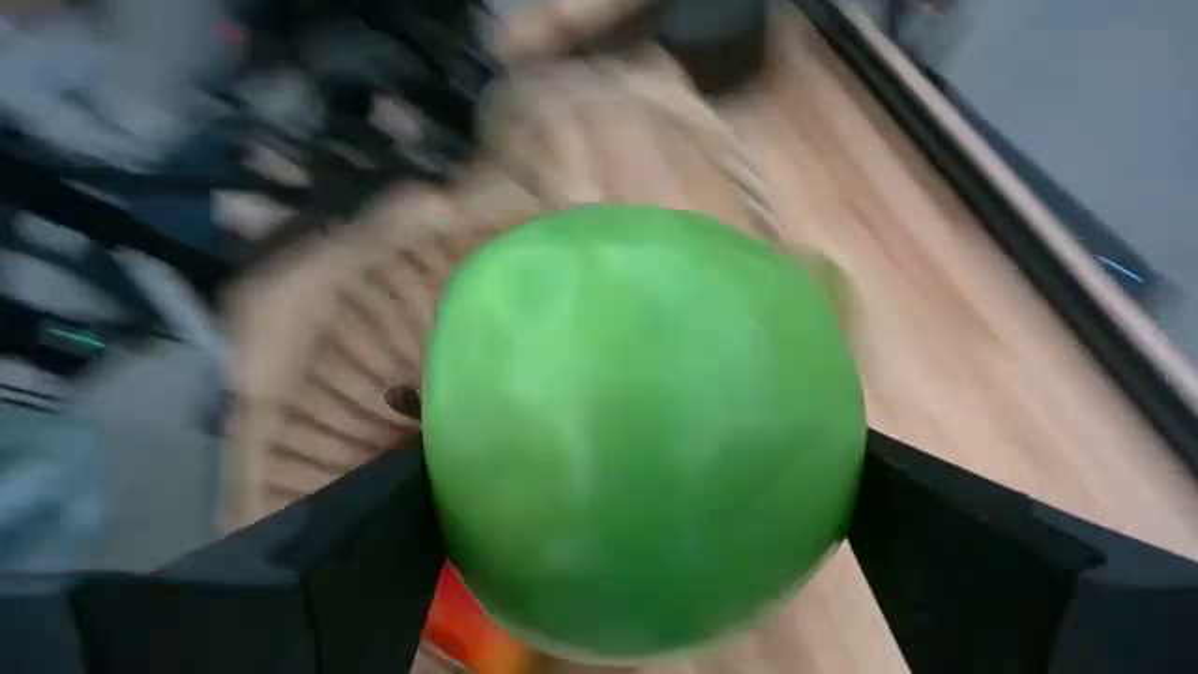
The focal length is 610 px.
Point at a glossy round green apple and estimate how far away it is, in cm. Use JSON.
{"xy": [646, 410], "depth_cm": 7.8}
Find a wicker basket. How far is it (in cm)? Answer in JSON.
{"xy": [605, 133], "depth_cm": 61.7}
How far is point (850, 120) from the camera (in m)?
0.52
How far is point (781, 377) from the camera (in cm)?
8.3
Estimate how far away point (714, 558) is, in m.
0.08
